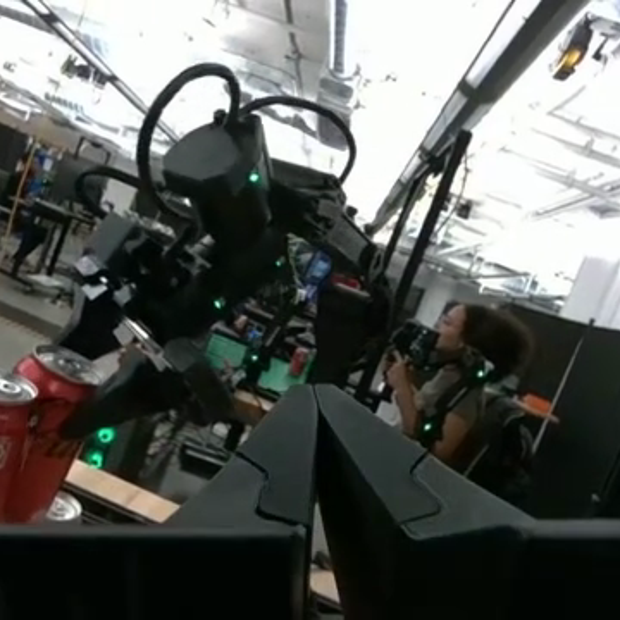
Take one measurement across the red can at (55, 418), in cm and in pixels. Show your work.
True size ≈ 10.9 cm
Edge pixels: (49, 509), (60, 347)
Apparent size = √((60 − 49)² + (509 − 347)²) = 162 px
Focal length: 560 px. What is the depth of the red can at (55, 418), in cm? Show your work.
Distance from the camera = focal length × true size ÷ apparent size = 560 × 10.9 ÷ 162 = 37.7 cm
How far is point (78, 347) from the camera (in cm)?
41.7
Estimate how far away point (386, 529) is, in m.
0.062
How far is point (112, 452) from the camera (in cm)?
206.2
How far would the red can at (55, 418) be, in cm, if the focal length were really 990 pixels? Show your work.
Distance from the camera = focal length × true size ÷ apparent size = 990 × 10.9 ÷ 162 = 66.6 cm
